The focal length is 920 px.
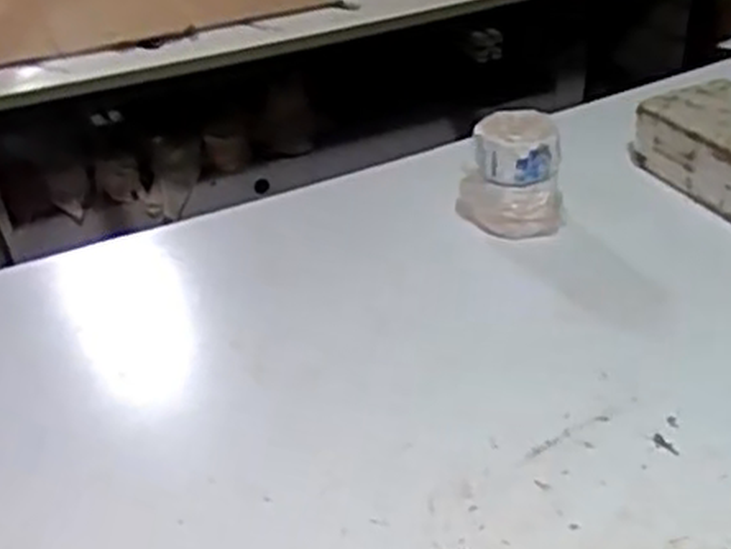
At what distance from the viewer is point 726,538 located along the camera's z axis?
1.657 feet

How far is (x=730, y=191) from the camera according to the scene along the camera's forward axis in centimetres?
77.6

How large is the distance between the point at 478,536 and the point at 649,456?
0.13m

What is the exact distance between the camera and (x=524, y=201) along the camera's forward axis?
2.550 feet

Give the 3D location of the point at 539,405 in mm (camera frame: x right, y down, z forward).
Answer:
(120, 90, 621)

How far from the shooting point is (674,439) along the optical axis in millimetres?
585

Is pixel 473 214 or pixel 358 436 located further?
pixel 473 214

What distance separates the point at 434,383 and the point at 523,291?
0.14 m

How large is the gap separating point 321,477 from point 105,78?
976mm

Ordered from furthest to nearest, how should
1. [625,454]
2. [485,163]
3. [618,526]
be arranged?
[485,163] > [625,454] > [618,526]

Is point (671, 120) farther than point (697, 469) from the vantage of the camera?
Yes

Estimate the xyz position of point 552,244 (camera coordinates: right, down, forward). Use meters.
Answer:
(0.166, -0.026, 0.815)

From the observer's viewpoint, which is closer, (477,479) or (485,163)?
(477,479)

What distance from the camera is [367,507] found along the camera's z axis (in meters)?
0.55

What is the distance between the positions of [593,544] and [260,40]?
111.6 cm

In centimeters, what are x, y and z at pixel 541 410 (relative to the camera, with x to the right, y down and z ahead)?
(12.0, 9.2, 61.5)

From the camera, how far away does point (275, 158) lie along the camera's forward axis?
193.0 cm

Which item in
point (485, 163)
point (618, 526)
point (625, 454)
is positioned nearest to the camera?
point (618, 526)

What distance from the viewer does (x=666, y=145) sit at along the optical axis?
84.5 centimetres

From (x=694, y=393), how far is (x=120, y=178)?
1.48m

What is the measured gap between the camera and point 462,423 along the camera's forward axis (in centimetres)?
61.2

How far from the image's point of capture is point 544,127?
30.59 inches

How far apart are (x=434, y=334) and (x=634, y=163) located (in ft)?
1.04
